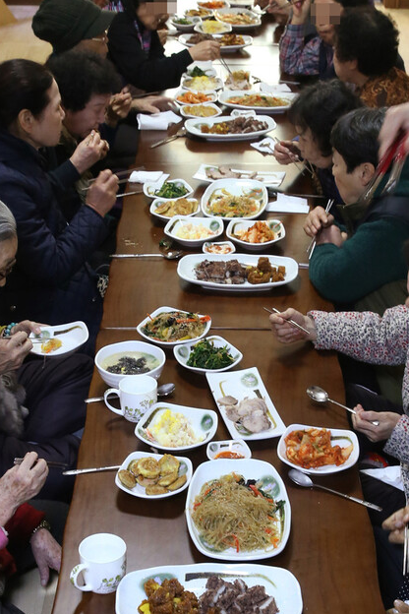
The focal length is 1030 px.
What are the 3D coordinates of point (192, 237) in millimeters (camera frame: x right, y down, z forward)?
(-39, -218, 3415)

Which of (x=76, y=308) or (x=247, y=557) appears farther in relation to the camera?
(x=76, y=308)

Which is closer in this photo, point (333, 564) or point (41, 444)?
point (333, 564)

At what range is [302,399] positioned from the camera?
8.46 ft

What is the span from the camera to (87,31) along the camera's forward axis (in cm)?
516

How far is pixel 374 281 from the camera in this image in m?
3.08

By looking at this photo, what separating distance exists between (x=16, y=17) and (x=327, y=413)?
737 cm

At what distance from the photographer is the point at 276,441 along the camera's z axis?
7.90 ft

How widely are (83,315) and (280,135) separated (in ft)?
4.24

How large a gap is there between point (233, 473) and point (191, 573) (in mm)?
335

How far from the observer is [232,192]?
3785 mm

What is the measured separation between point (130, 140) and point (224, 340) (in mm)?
2076

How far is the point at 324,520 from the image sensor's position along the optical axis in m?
2.15

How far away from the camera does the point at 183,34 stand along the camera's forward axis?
5.91 metres

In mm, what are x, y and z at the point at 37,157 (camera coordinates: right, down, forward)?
(-570, -500, 3648)

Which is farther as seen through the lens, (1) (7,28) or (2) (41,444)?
(1) (7,28)

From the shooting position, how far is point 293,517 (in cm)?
216

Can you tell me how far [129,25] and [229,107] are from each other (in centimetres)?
69

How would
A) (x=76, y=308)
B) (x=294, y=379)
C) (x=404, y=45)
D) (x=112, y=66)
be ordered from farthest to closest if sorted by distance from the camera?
(x=404, y=45) → (x=112, y=66) → (x=76, y=308) → (x=294, y=379)

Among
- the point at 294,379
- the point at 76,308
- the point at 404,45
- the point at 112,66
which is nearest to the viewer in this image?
the point at 294,379

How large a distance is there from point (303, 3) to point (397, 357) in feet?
8.71

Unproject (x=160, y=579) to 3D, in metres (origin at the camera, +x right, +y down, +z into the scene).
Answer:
(-0.09, 0.52, 1.95)

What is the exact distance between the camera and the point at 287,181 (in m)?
3.99
